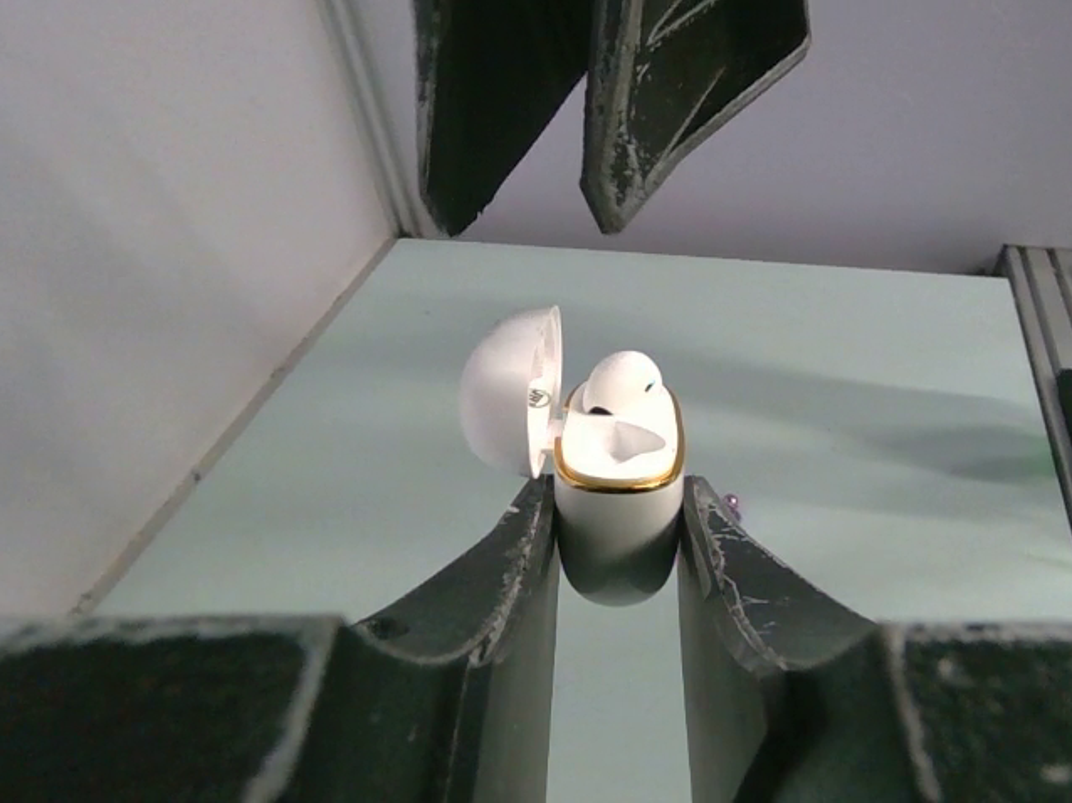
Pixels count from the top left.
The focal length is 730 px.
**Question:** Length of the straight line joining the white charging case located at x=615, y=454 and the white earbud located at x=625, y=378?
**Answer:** ~0.020 meters

